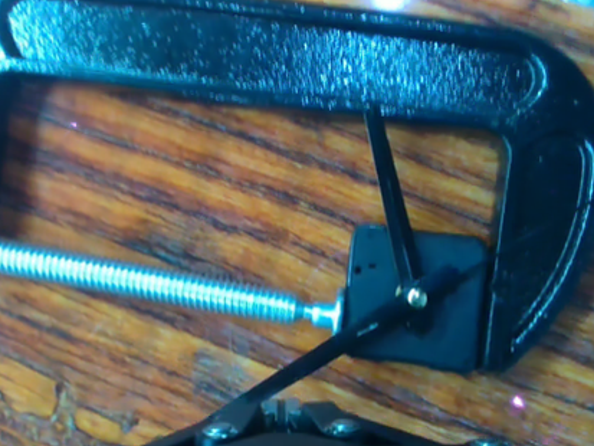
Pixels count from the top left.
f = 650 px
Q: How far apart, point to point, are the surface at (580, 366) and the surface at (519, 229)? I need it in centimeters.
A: 6.6cm.
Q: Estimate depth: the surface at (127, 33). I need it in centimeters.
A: 27.2cm.
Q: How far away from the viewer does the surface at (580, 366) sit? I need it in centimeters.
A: 27.1cm.
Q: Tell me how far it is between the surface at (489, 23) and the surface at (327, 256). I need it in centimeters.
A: 11.9cm.
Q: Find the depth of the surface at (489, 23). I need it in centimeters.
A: 27.4cm.
